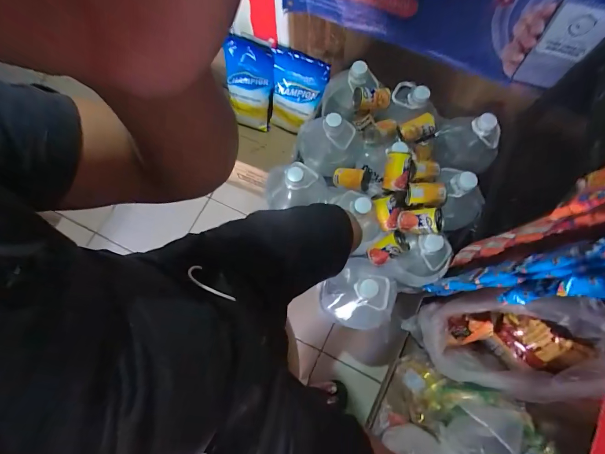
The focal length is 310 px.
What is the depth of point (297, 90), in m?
1.006
